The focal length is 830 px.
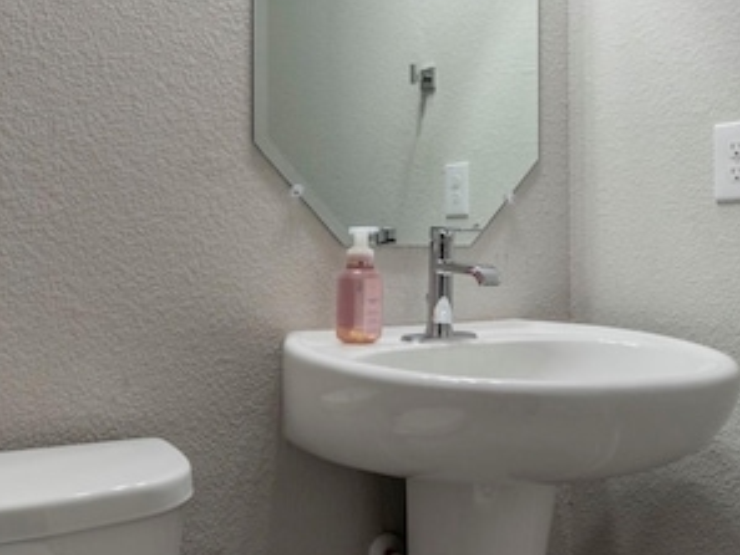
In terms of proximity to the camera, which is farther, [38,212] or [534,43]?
[534,43]

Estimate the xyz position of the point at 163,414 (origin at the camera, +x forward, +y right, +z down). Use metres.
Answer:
(1.14, -0.28, 0.18)

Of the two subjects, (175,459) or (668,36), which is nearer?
(175,459)

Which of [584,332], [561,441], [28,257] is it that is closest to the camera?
[561,441]

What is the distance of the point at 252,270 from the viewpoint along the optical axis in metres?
1.19

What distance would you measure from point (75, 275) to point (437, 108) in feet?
2.06

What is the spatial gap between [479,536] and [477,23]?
2.67 feet

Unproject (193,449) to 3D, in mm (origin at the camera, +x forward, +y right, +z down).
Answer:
(1155, -242, 233)

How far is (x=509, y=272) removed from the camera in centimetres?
141

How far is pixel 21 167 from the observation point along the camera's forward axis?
1.04 meters

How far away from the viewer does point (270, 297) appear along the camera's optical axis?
1.20 meters

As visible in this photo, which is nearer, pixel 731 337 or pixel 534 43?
pixel 731 337

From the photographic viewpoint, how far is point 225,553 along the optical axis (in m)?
1.19

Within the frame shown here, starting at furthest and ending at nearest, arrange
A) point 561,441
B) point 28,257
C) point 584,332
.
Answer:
point 584,332 → point 28,257 → point 561,441

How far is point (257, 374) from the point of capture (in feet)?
3.93

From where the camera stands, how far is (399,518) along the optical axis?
1.33 m

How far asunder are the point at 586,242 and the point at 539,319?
0.16 m

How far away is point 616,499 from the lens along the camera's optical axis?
1.39m

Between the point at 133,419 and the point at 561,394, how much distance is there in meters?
0.58

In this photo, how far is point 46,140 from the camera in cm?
105

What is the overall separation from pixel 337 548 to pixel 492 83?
31.1 inches

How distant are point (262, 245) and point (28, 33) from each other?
0.41 meters

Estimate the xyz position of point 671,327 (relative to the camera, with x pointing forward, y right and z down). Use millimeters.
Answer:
(1306, 473, 76)
